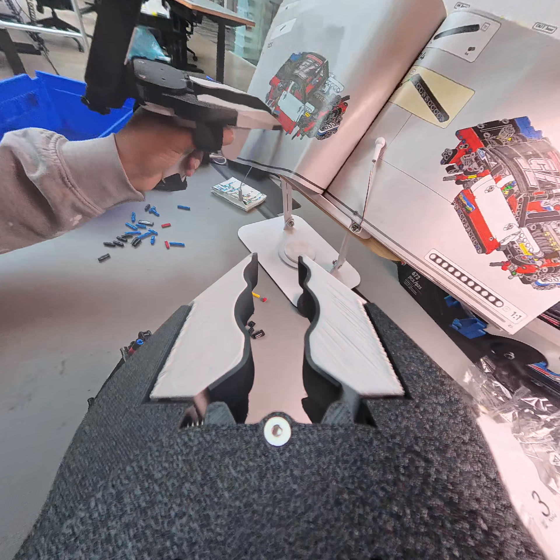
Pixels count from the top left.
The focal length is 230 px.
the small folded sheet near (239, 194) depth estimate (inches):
20.1
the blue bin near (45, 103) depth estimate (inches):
19.8
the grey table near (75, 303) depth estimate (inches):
12.1
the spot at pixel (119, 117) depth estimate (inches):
21.9
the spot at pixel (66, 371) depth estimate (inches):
10.2
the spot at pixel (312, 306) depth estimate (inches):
4.0
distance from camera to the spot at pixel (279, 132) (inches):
11.5
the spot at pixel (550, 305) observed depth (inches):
8.8
